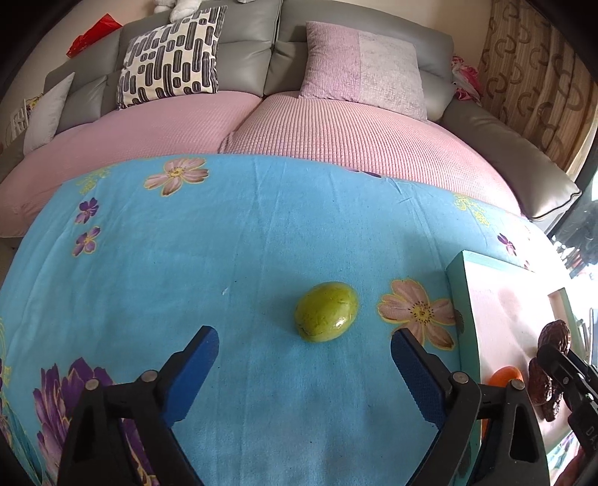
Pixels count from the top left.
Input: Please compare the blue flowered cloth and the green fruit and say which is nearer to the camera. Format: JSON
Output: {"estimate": "green fruit"}
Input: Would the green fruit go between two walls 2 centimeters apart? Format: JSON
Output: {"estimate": false}
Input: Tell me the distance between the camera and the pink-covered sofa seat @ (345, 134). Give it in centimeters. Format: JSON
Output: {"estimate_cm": 36.7}
